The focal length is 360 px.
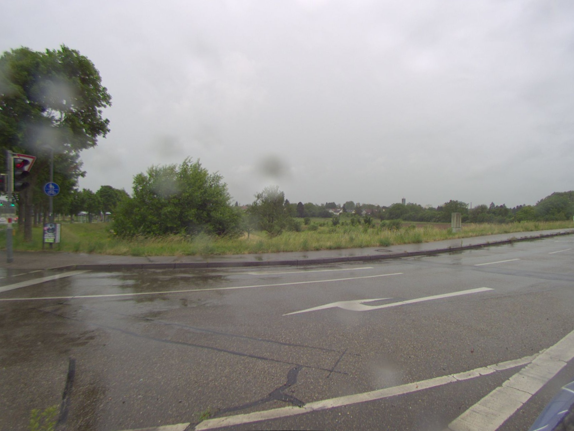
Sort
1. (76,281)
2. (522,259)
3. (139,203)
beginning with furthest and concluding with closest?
(139,203) → (522,259) → (76,281)

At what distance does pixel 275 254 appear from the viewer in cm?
1348

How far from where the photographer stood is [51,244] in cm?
1786

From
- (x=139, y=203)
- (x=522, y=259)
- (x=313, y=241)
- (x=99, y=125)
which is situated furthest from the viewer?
(x=139, y=203)

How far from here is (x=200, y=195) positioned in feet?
74.3

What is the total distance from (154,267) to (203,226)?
10.3 meters

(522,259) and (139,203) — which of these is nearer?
(522,259)

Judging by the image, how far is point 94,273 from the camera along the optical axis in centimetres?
1011

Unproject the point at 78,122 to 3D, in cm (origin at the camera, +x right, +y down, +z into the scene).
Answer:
(-1020, -437, 1734)

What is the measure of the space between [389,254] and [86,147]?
15599 mm

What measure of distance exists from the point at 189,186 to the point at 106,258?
10.8 meters

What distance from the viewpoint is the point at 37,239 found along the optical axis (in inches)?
742

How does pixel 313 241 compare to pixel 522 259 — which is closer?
pixel 522 259

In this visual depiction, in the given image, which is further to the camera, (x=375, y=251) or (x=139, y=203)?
(x=139, y=203)

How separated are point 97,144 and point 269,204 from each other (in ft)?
96.2

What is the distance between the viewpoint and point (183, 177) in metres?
24.0

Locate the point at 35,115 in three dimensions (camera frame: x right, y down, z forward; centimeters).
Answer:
(-1087, -418, 1536)

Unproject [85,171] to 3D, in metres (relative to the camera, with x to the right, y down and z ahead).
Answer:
(-12.06, -2.55, 21.31)

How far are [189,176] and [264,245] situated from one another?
9.08 meters

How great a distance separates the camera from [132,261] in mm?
11534

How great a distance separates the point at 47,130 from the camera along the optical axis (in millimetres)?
16672

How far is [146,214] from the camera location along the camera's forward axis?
20.7 meters

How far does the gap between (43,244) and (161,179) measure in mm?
8541
